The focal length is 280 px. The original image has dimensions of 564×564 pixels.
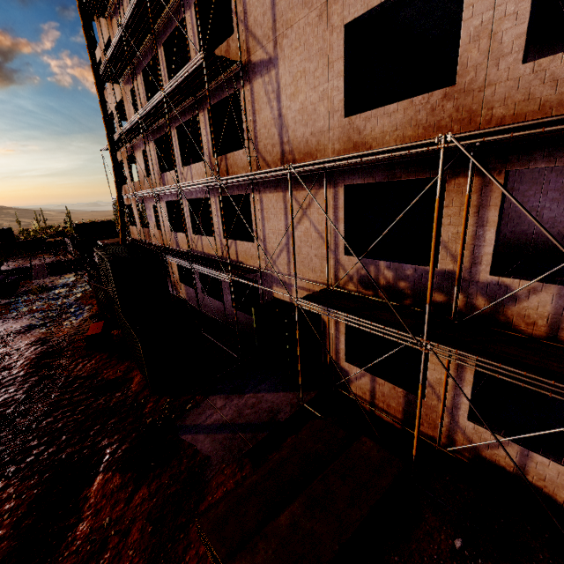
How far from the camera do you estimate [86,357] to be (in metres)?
15.2

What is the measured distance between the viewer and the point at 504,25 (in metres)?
5.19

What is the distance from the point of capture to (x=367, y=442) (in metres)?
7.42

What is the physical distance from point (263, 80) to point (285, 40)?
4.79 ft

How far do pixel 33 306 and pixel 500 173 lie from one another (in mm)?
32001

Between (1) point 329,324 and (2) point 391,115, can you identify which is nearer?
(2) point 391,115

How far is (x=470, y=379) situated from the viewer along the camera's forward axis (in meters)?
7.17

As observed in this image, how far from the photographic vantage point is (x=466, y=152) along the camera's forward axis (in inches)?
181

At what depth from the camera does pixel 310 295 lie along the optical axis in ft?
30.3

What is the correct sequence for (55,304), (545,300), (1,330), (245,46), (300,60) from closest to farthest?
(545,300) → (300,60) → (245,46) → (1,330) → (55,304)

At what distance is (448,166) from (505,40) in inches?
87.6

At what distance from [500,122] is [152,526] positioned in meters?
11.9

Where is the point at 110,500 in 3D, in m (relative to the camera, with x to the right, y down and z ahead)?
(-4.66, 5.93, 7.66)

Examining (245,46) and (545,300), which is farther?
(245,46)

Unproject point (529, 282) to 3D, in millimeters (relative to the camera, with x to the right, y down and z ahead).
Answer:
(5095, 9, 5812)

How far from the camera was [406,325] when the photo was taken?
6199mm

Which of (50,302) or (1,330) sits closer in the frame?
(1,330)

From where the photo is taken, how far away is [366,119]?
7605mm

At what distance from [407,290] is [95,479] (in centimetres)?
1062

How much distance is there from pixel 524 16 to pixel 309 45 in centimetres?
538

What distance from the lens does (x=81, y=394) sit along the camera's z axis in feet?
40.2

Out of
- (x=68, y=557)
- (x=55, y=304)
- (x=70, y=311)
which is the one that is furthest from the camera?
(x=55, y=304)

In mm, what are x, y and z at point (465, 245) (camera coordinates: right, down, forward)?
(4253, -847, 6527)
